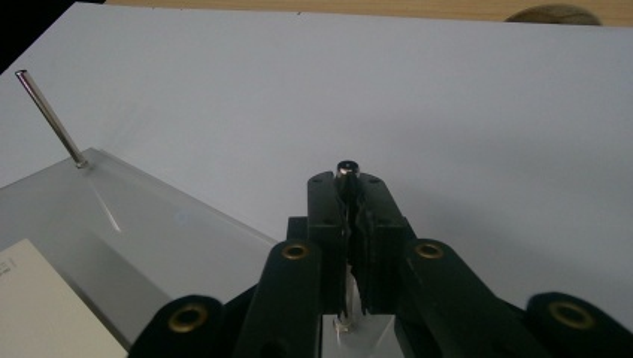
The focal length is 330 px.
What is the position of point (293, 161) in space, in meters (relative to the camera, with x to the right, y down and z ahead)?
(-0.012, -0.009, 0.174)

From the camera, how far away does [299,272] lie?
0.063m

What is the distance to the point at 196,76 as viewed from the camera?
24.7cm

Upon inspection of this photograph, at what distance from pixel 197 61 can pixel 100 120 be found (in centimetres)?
9.6

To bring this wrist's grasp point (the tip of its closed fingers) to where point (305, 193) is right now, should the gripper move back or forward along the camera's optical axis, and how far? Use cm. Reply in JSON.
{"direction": "forward", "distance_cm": 4.9}

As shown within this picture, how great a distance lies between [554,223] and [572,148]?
34 mm

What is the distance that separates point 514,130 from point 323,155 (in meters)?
0.088

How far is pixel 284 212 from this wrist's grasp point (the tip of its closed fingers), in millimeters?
55

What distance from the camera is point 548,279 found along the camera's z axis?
11.0 centimetres

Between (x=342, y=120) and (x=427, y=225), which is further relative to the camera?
(x=342, y=120)

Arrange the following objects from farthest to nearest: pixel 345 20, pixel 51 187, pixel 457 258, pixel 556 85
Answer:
pixel 51 187 > pixel 345 20 > pixel 556 85 > pixel 457 258

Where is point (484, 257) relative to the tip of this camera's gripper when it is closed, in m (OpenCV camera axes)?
(0.054, 0.023, 0.008)

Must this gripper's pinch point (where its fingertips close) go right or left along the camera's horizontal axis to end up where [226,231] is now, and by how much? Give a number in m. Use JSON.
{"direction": "left", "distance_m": 0.055}

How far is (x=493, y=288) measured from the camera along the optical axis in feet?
0.376

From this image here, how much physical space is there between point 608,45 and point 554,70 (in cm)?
2.4

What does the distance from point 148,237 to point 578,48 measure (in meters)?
0.237

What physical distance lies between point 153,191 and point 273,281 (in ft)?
0.552

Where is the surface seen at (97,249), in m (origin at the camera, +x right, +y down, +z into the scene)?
(-0.130, 0.043, 0.193)

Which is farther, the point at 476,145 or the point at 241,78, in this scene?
the point at 241,78

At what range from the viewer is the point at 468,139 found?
14.5 centimetres

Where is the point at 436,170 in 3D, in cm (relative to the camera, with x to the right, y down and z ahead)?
(5.3, -0.4, 14.3)

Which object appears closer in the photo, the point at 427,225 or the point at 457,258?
the point at 457,258

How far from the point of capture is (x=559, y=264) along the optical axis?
11.1cm

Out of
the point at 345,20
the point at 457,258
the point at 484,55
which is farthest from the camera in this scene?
the point at 345,20

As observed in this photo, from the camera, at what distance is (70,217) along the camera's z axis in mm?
217

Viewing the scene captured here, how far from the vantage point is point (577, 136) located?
13.0 cm

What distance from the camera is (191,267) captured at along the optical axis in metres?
0.163
